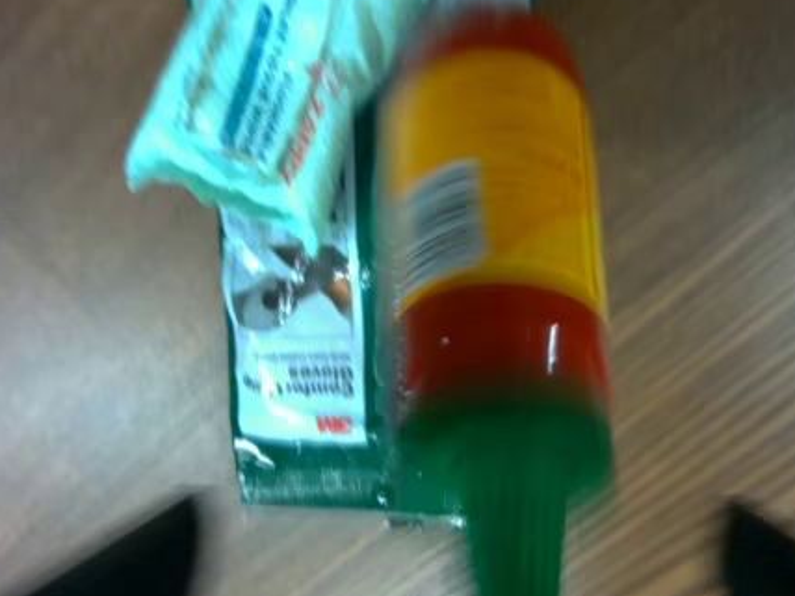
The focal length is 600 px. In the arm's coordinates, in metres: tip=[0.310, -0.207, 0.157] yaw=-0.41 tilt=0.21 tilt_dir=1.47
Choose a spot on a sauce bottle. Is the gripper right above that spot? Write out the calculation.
Sauce bottle: at (485, 117)
Where the gripper would land: (488, 297)
Offset right in the picture ≈ 0.000 m
Offset up in the picture ≈ 0.067 m
Picture right, in the arm's axes = (cos(yaw), sin(yaw)) = (cos(-0.41), sin(-0.41)) = (0.917, -0.399)
Picture up, in the arm's axes = (-sin(yaw), cos(yaw)) = (0.399, 0.917)
Move = offset right · picture right + offset up · picture up = 0.000 · (0.917, -0.399) + 0.067 · (0.399, 0.917) = (0.027, 0.061) m
New position = tip + move = (0.310, -0.207) + (0.027, 0.061) = (0.337, -0.146) m
Distance to move = √(0.027² + 0.061²) = 0.067 m
Lined up (within 0.02 m)? 0.067 ≥ 0.02, so no
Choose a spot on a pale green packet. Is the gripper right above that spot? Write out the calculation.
Pale green packet: at (283, 56)
Where the gripper would land: (488, 297)
Offset right in the picture ≈ -0.071 m
Offset up in the picture ≈ 0.091 m
Picture right, in the arm's axes = (cos(yaw), sin(yaw)) = (cos(-0.41), sin(-0.41)) = (0.917, -0.399)
Picture up, in the arm's axes = (-sin(yaw), cos(yaw)) = (0.399, 0.917)
Move = offset right · picture right + offset up · picture up = -0.071 · (0.917, -0.399) + 0.091 · (0.399, 0.917) = (-0.029, 0.112) m
New position = tip + move = (0.310, -0.207) + (-0.029, 0.112) = (0.281, -0.095) m
Distance to move = √((-0.029)² + 0.112²) = 0.116 m
Lined up (within 0.02 m)? 0.116 ≥ 0.02, so no
